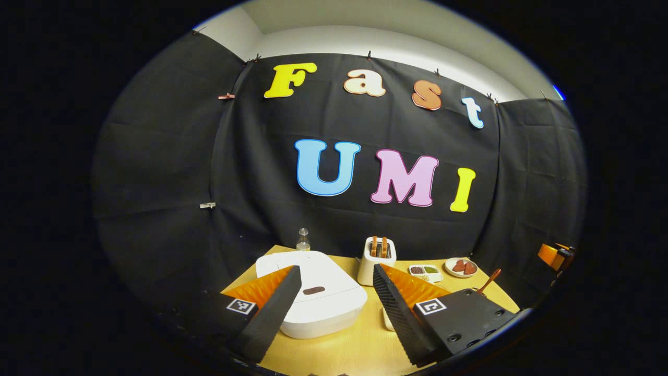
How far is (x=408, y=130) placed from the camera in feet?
2.433

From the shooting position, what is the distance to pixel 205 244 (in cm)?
70.9

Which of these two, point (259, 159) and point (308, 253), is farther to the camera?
point (259, 159)

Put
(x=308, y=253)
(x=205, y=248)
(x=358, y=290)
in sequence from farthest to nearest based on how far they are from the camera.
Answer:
(x=205, y=248) → (x=308, y=253) → (x=358, y=290)

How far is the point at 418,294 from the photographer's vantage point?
8.2 centimetres

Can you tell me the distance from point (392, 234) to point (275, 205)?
618mm

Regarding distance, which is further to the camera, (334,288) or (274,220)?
(274,220)

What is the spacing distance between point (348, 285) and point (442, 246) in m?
0.661

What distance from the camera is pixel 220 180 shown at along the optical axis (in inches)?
31.39

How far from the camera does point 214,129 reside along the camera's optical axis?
72.5 cm

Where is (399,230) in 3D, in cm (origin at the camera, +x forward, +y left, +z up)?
(77.3, -31.7, -21.6)

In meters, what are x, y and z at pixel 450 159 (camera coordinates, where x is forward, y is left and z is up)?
(0.728, -0.616, 0.198)

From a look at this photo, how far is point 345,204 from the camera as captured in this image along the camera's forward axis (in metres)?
0.819

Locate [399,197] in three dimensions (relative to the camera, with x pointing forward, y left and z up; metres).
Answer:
(0.779, -0.312, -0.031)

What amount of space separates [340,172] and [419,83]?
0.791m

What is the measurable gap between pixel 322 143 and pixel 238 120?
1.808ft

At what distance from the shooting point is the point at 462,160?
2.359ft

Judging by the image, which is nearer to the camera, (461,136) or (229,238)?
(461,136)

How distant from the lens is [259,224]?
848 mm

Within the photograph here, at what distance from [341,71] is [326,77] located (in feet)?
0.334

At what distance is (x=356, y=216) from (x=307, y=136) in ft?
1.725

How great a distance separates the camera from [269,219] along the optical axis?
83.0 centimetres

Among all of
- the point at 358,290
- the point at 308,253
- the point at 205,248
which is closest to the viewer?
the point at 358,290
